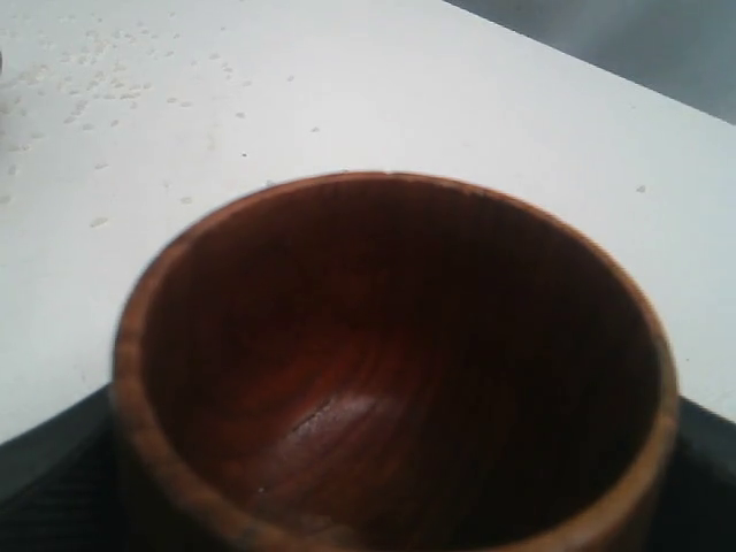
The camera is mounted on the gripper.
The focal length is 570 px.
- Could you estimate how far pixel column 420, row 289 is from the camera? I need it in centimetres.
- 12.2 centimetres.
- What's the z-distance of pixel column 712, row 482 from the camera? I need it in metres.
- 0.072 metres.
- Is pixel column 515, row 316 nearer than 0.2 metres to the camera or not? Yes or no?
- Yes.
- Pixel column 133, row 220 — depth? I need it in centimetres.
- 20.8 centimetres.
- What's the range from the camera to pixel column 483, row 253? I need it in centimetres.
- 11.4 centimetres.
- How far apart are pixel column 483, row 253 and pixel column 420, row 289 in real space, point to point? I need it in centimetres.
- 1.6 centimetres.
